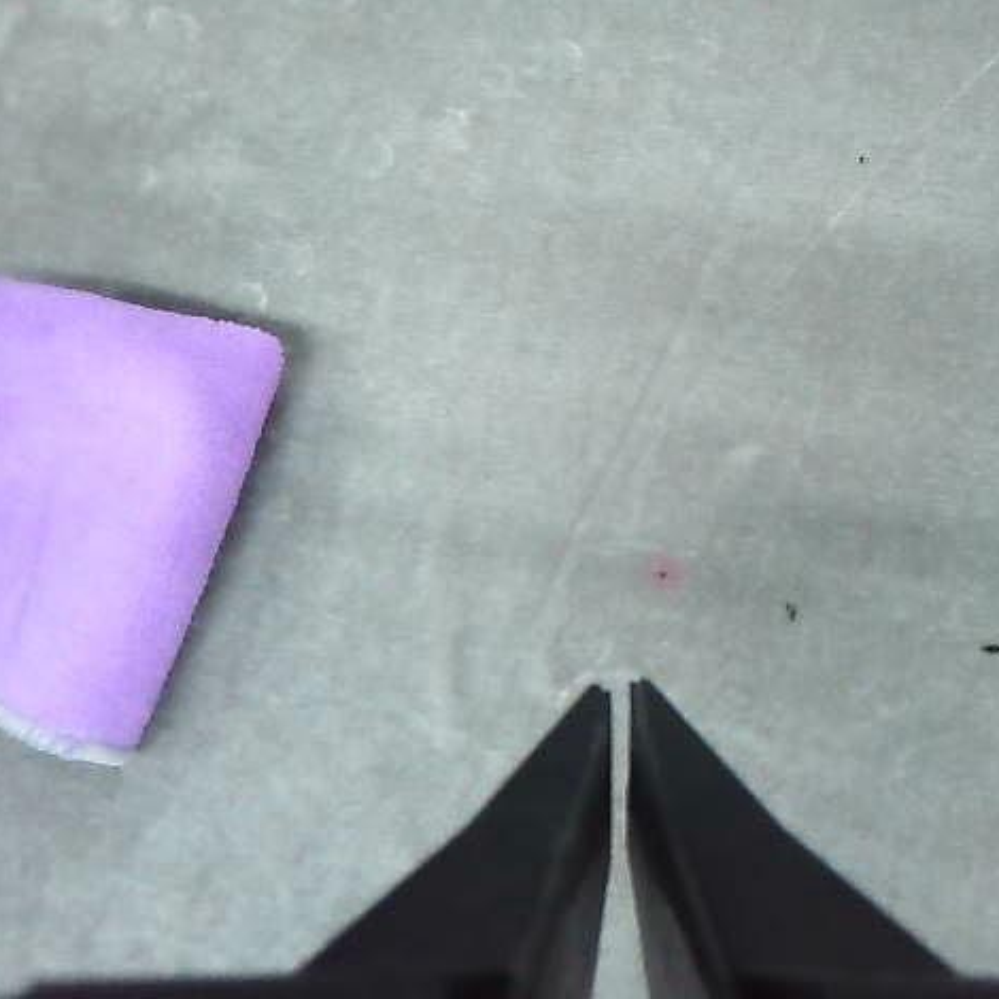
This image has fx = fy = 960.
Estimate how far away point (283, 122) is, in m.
0.329
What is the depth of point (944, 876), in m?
0.244
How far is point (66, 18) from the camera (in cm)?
35.3
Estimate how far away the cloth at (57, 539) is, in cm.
27.2
